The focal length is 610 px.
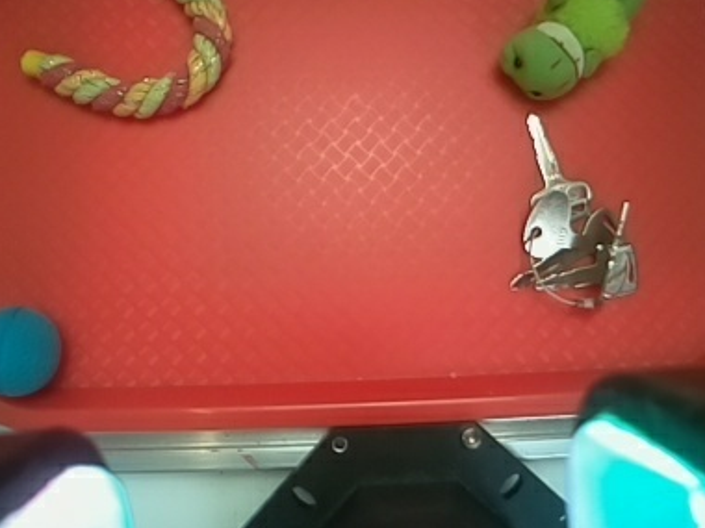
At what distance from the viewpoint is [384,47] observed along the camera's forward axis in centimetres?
30.4

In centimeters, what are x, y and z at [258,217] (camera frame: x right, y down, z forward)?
(-4.6, -2.3, 29.9)

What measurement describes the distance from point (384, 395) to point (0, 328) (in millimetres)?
178

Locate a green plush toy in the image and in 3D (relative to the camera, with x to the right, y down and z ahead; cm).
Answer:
(568, 34), at (9.8, -10.4, 27.2)

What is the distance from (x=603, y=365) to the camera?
29.7 centimetres

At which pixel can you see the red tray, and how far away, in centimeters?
(351,351), 29.7 centimeters

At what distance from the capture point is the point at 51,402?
291 millimetres

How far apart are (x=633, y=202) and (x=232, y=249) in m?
0.20

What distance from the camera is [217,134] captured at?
0.987 feet

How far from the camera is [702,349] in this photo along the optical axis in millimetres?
299

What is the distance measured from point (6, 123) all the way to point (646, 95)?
32.5 cm

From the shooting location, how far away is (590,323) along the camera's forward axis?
299 millimetres

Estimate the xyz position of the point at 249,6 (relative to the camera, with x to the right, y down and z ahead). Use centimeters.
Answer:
(-5.2, -13.0, 30.5)

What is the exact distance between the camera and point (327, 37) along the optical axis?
0.30m

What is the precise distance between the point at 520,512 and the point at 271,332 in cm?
14.2

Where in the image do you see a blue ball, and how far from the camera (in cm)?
[15, 351], 27.4 cm

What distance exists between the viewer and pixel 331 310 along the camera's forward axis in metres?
0.30

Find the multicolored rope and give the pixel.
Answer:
(216, 32)
